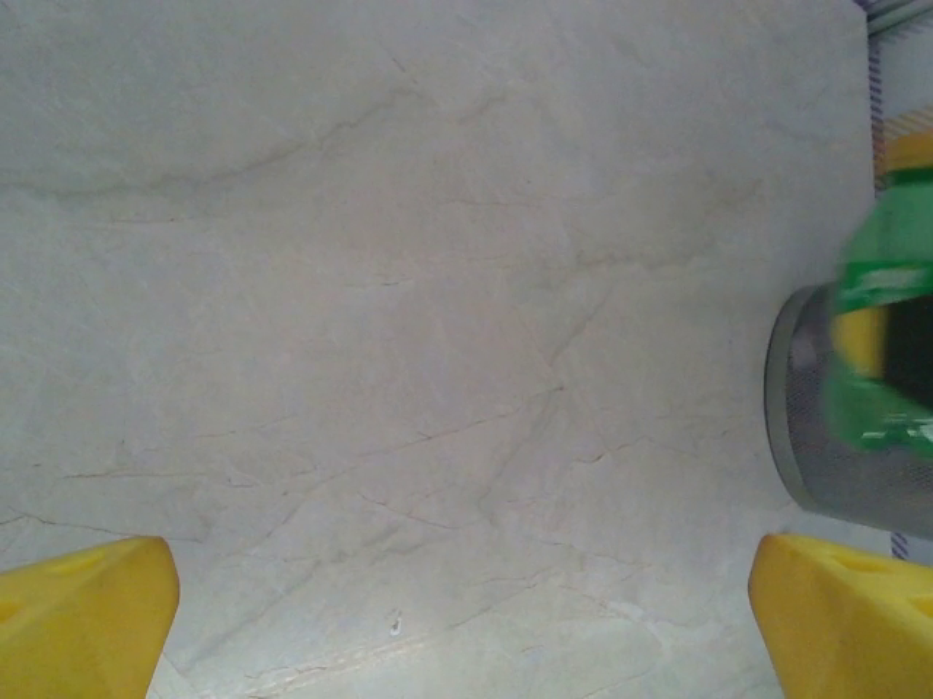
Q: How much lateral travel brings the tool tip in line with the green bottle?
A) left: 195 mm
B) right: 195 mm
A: B) right: 195 mm
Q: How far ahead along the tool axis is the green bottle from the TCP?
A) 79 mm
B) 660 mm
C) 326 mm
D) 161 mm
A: D) 161 mm
